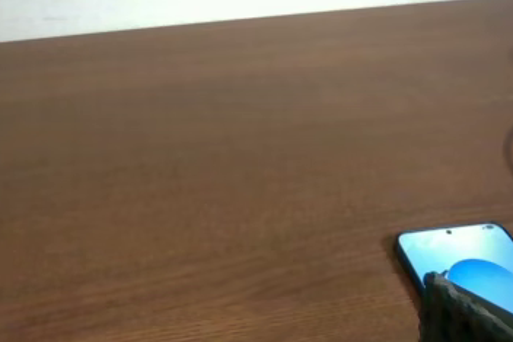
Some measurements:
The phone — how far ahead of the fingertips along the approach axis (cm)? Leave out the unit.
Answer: 16.4
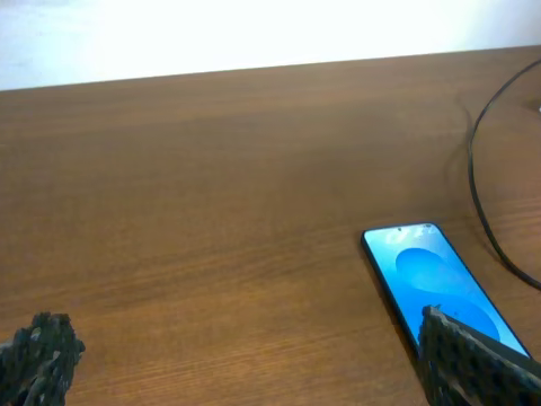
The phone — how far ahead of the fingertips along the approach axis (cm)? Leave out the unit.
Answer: 17.2
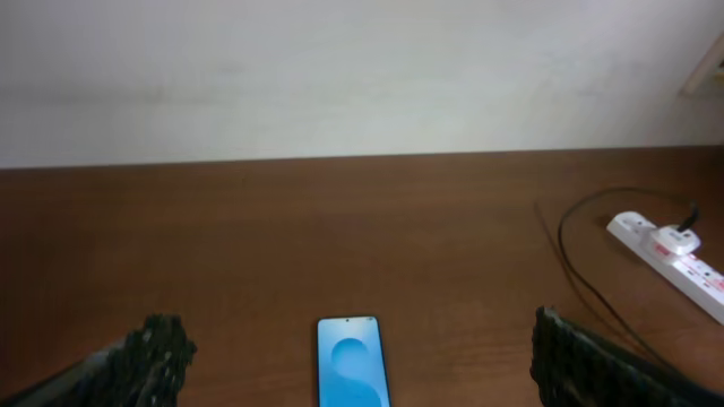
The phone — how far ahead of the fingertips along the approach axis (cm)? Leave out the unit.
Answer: 22.0
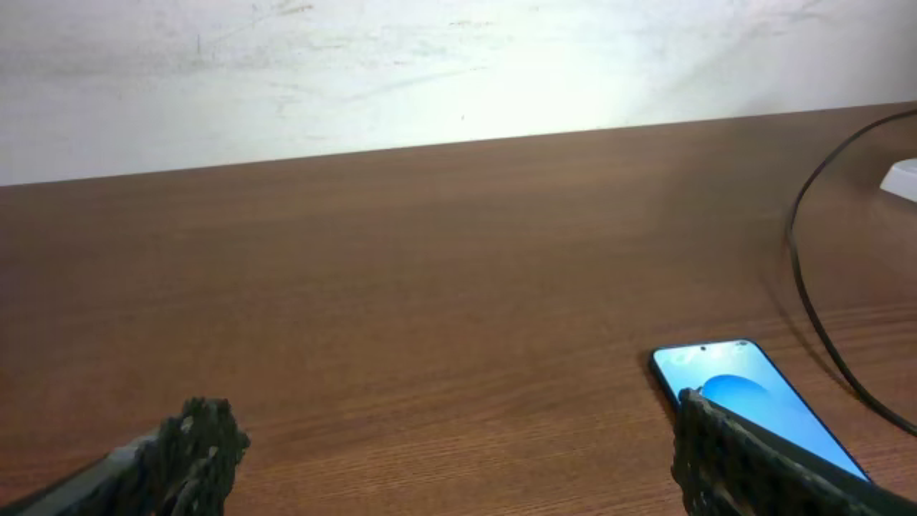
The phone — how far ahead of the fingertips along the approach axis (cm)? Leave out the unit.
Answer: 16.6
